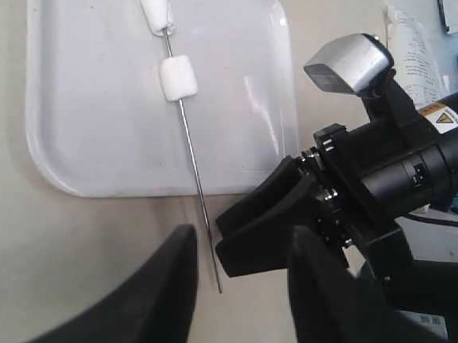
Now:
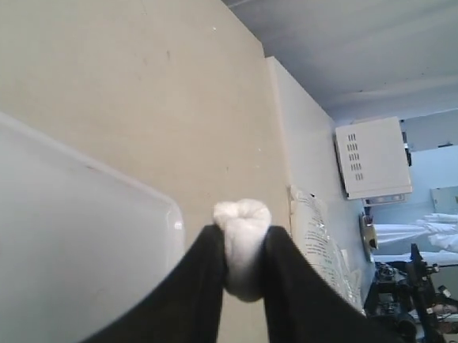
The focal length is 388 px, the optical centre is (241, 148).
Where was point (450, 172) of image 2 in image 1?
out of view
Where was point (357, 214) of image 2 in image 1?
[456, 54]
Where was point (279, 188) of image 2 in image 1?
[375, 9]
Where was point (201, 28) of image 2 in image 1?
out of view
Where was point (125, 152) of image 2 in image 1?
out of view
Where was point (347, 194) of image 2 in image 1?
[447, 28]
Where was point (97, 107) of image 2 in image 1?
out of view
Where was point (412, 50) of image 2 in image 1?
out of view
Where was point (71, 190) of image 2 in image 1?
out of view
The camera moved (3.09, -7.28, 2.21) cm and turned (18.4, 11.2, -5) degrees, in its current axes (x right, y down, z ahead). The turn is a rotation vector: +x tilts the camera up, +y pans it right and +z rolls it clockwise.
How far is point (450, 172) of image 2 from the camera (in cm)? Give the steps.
Same point in image 1: out of view, so can't triangulate
Depth ≈ 477.6 cm
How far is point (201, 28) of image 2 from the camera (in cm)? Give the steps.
Same point in image 1: out of view, so can't triangulate
Depth ≈ 57.8 cm
